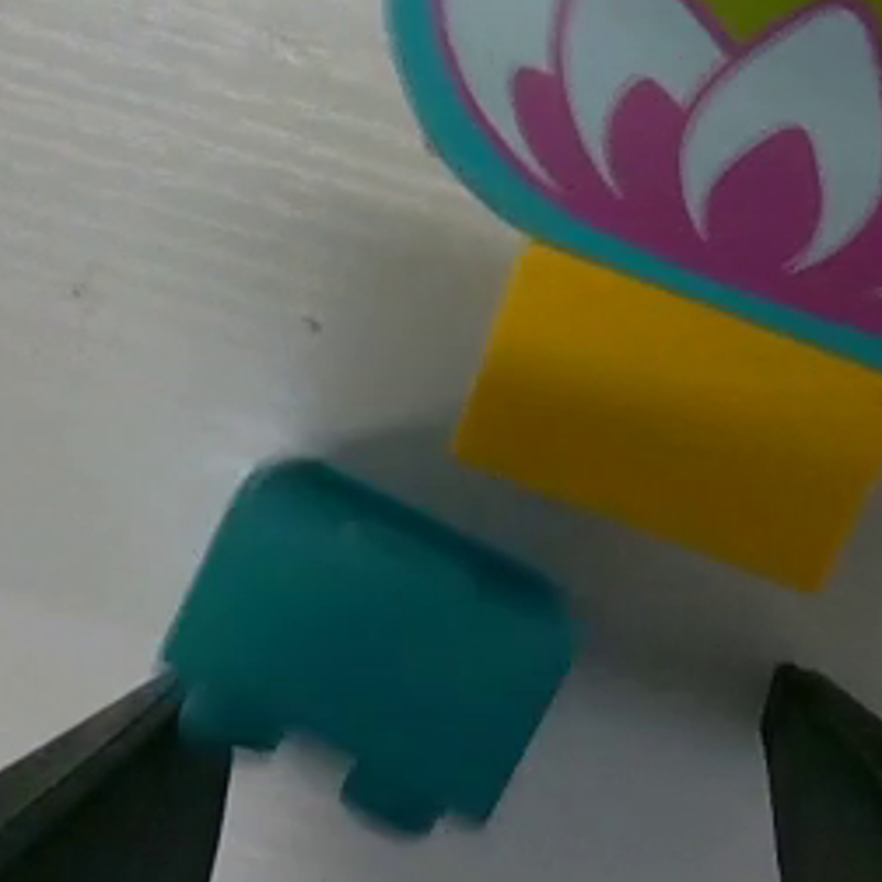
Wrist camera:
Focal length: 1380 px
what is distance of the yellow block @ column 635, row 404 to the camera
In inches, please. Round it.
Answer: 4 inches
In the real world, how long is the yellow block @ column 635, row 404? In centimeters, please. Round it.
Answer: 3 centimeters
